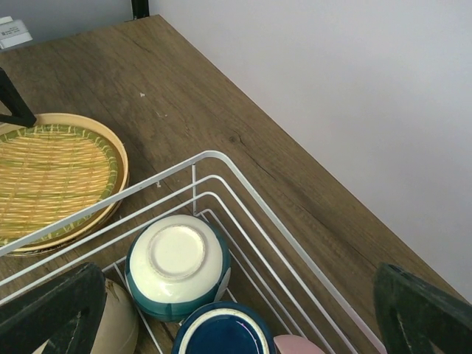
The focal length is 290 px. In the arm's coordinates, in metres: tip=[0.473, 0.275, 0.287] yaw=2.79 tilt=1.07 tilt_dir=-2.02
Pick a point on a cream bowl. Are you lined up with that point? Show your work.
Cream bowl: at (178, 272)
Where the gripper would land if lowered vertically: (199, 339)
Error right in the picture ~ -0.022 m
Error up in the picture ~ 0.058 m
Picture right, in the arm's axes = (cos(yaw), sin(yaw)) = (cos(2.79), sin(2.79)) = (-0.939, 0.344)
Picture up, in the arm's axes = (-sin(yaw), cos(yaw)) = (-0.344, -0.939)
Move = error right * picture right + error up * picture up = -0.022 * (-0.939, 0.344) + 0.058 * (-0.344, -0.939) = (0.001, -0.062) m
Target = tip + move = (0.473, 0.275) + (0.001, -0.062) = (0.474, 0.213) m
Distance to move = sqrt(0.001**2 + (-0.062)**2) = 0.062 m
Lined up (within 0.02 m)? 0.062 >= 0.02, so no
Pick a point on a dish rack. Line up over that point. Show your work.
Dish rack: at (256, 276)
Where the gripper would land if lowered vertically: (199, 339)
Error right in the picture ~ 0.074 m
Error up in the picture ~ 0.084 m
Picture right, in the arm's axes = (cos(yaw), sin(yaw)) = (cos(2.79), sin(2.79)) = (-0.939, 0.344)
Picture up, in the arm's axes = (-sin(yaw), cos(yaw)) = (-0.344, -0.939)
Move = error right * picture right + error up * picture up = 0.074 * (-0.939, 0.344) + 0.084 * (-0.344, -0.939) = (-0.098, -0.053) m
Target = tip + move = (0.473, 0.275) + (-0.098, -0.053) = (0.375, 0.222) m
Distance to move = sqrt((-0.098)**2 + (-0.053)**2) = 0.111 m
Lined up before moving (within 0.02 m)? 0.111 >= 0.02, so no
